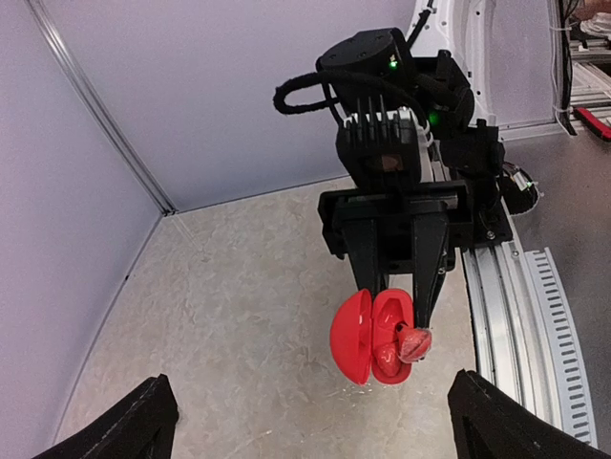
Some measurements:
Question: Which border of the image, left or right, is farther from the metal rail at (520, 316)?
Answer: left

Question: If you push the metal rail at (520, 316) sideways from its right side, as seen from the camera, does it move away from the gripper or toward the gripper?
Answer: toward the gripper

